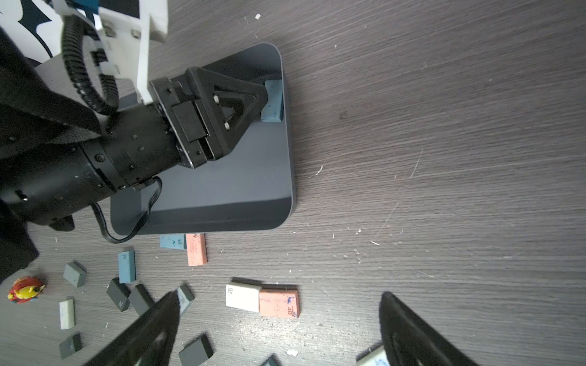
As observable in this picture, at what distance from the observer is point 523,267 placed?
163mm

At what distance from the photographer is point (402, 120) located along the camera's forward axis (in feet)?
0.668

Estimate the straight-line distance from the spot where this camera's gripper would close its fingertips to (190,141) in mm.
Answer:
125

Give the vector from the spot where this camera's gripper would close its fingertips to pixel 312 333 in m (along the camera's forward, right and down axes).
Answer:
(0.125, 0.029, 0.099)

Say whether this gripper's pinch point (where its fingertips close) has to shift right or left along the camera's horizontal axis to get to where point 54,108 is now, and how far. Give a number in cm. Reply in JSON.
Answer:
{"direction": "left", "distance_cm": 12.9}

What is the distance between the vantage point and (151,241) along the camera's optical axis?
322 millimetres

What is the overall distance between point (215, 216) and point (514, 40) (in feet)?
1.132

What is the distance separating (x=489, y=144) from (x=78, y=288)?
0.624 meters

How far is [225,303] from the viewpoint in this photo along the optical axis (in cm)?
26.3

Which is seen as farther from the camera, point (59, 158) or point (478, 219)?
point (478, 219)

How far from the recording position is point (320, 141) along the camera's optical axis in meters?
0.232

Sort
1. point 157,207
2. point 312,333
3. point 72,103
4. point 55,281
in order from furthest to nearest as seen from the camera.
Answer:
point 55,281 > point 157,207 > point 312,333 > point 72,103

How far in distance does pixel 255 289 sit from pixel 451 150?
0.794 ft

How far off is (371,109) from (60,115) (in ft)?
0.796

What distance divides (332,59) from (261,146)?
0.411ft

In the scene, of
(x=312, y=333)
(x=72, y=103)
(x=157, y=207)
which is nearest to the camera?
(x=72, y=103)

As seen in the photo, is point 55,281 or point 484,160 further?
point 55,281

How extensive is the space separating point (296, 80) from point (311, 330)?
0.266m

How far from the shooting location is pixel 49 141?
122 mm

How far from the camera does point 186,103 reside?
0.153 metres

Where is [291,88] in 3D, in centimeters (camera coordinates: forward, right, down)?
(25.0, 0.9, -10.8)

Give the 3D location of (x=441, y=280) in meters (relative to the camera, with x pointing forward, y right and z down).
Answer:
(0.182, 0.140, 0.080)

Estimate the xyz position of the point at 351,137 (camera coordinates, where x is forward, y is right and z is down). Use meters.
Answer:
(0.221, 0.071, -0.047)

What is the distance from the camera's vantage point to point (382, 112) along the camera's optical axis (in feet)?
0.691

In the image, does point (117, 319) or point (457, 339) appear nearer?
point (457, 339)

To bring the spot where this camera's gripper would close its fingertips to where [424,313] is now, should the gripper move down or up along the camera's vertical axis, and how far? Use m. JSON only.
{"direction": "down", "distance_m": 0.059}

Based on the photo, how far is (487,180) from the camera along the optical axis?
0.176 metres
